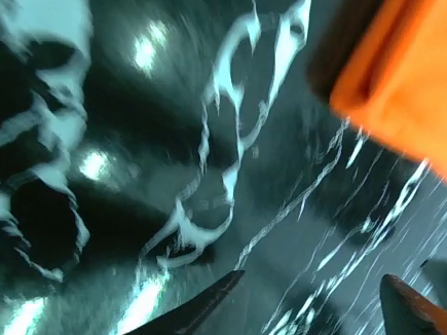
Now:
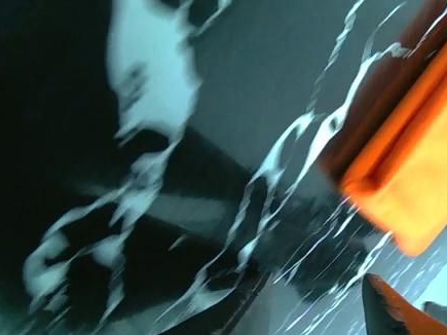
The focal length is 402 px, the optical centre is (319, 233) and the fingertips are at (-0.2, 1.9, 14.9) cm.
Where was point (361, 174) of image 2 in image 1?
[352, 86]
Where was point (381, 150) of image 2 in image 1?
[371, 54]
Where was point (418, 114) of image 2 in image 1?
[409, 6]
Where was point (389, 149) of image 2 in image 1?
[380, 52]
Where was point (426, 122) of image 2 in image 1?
[419, 14]
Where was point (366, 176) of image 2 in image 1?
[358, 88]
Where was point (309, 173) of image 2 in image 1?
[284, 90]
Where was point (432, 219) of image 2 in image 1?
out of view
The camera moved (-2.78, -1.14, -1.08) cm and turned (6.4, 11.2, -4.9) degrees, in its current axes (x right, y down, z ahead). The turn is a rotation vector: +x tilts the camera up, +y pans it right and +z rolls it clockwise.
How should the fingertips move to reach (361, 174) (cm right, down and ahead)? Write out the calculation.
Same point in image 1: (352, 86)
Lens distortion: small
Without the rotation = (352, 86) rotated by (-6.4, -11.2, 4.9) degrees = (284, 135)
Disparity in x = 284 − 361 = -77 px
Pixels from centre = 284 − 319 = -35 px
Depth = (focal length × move right − pixels from centre × move ahead) ÷ disparity = (402 × (-2.78) − (-35) × (-1.08)) ÷ (-77) = (-1117.56 − 37.8) ÷ (-77) = -1155.36 ÷ (-77) = 15.0 cm
Right of the camera = (x − centre x) × depth ÷ focal length = (361 − 319) × 15.0 ÷ 402 = 1.6 cm
Down from the camera = (y − centre y) × depth ÷ focal length = (174 − 233) × 15.0 ÷ 402 = -2.2 cm
From the fingertips = (right, down, depth) − fingertips = (1.6, -2.2, 15.0) − (-0.2, 1.9, 14.9) = (1.8, -4.1, 0.1) cm
If I closed now, would that point be between the fingertips? no
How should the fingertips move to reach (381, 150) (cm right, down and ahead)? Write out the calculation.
Same point in image 1: (371, 54)
Lens distortion: small
Without the rotation = (371, 54) rotated by (-6.4, -11.2, 4.9) degrees = (304, 108)
Disparity in x = 304 − 381 = -77 px
Pixels from centre = 304 − 319 = -15 px
Depth = (focal length × move right − pixels from centre × move ahead) ÷ disparity = (402 × (-2.78) − (-15) × (-1.08)) ÷ (-77) = (-1117.56 − 16.2) ÷ (-77) = -1133.76 ÷ (-77) = 14.7 cm
Right of the camera = (x − centre x) × depth ÷ focal length = (381 − 319) × 14.7 ÷ 402 = 2.3 cm
Down from the camera = (y − centre y) × depth ÷ focal length = (150 − 233) × 14.7 ÷ 402 = -3.0 cm
From the fingertips = (right, down, depth) − fingertips = (2.3, -3.0, 14.7) − (-0.2, 1.9, 14.9) = (2.5, -4.9, -0.2) cm
If I closed now, would that point be between the fingertips? no
